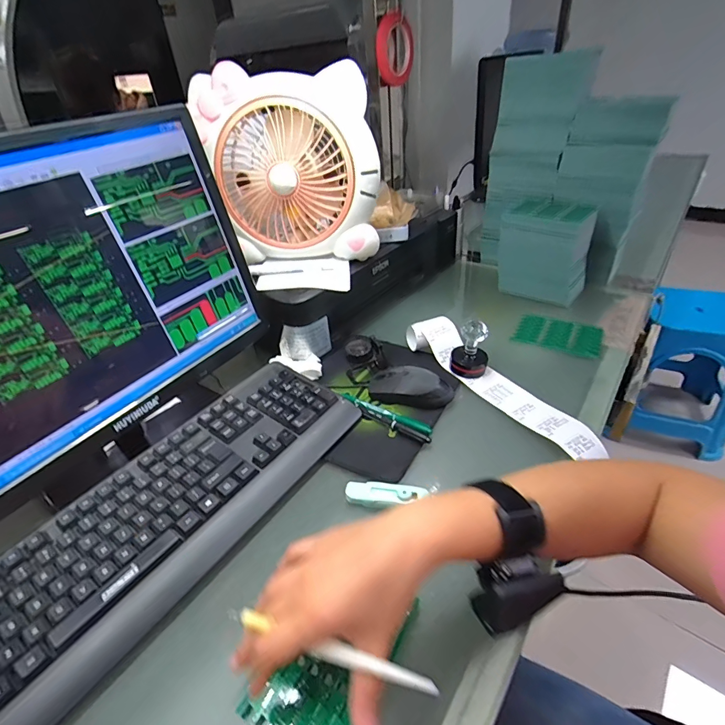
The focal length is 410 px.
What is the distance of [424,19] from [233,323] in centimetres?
166.6

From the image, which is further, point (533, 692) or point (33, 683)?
point (533, 692)

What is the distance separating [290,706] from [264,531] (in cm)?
15.5

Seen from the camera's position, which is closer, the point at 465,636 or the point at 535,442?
the point at 465,636

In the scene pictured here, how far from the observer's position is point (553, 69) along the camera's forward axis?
651mm

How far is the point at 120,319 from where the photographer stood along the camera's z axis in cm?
44.8

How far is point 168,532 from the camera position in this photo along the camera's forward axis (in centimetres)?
39.4

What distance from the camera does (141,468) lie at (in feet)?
1.475

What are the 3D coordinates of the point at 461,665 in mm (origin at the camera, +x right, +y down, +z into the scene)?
(78, 240, 324)

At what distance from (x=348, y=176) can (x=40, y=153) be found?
1.146 ft

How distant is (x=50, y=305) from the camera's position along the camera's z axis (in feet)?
1.296

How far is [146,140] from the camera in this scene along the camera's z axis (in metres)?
0.446

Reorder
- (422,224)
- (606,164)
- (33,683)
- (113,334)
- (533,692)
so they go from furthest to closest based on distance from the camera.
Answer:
(422,224) → (606,164) → (533,692) → (113,334) → (33,683)

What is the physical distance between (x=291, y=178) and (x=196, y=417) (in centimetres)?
34.8

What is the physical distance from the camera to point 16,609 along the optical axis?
0.342 m

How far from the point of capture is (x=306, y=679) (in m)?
0.306

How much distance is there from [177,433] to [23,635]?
0.706ft

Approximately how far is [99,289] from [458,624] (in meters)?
0.469

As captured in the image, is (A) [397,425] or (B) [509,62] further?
(B) [509,62]

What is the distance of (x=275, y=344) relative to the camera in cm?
63.0

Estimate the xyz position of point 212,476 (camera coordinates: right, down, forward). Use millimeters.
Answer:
(-161, 123, 441)

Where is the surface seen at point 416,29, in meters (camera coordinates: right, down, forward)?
(0.212, -1.313, 1.615)

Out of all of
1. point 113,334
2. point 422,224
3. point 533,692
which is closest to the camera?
point 113,334
